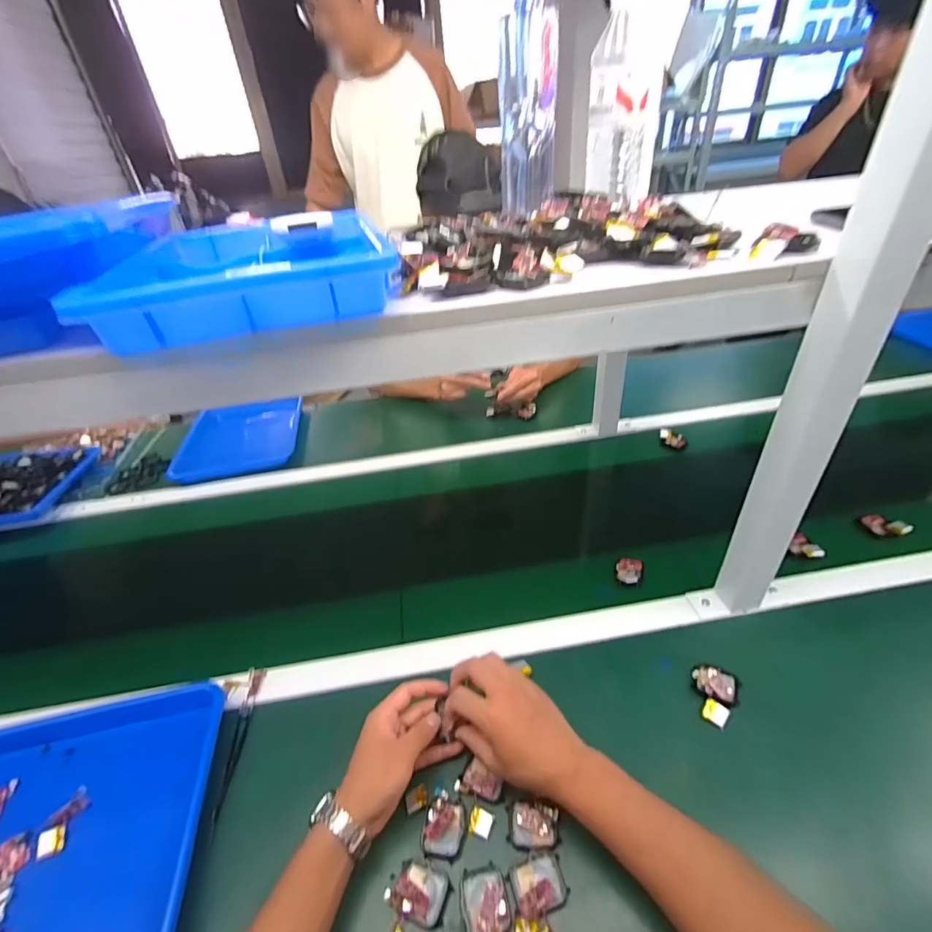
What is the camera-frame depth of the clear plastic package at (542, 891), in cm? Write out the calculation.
Edges: (527, 859), (547, 916)
Actual span across the view ~ 5.1 cm
Span in the image = sqrt((547 - 527)**2 + (916 - 859)**2) = 60 px
Focal length ~ 460 px
Depth = focal length * actual span / span in the image = 460 * 5.1 / 60 = 39.1 cm
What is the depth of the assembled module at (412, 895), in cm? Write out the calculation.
Edges: (430, 864), (403, 920)
Actual span across the view ~ 5.3 cm
Span in the image = sqrt((430 - 403)**2 + (920 - 864)**2) = 62 px
Depth = focal length * actual span / span in the image = 460 * 5.3 / 62 = 39.3 cm
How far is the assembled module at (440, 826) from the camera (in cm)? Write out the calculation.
Edges: (445, 791), (430, 857)
Actual span across the view ~ 6.3 cm
Span in the image = sqrt((445 - 430)**2 + (857 - 791)**2) = 68 px
Depth = focal length * actual span / span in the image = 460 * 6.3 / 68 = 42.6 cm
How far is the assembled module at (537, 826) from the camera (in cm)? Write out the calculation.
Edges: (534, 802), (534, 850)
Actual span across the view ~ 4.5 cm
Span in the image = 850 - 802 = 48 px
Depth = focal length * actual span / span in the image = 460 * 4.5 / 48 = 43.1 cm
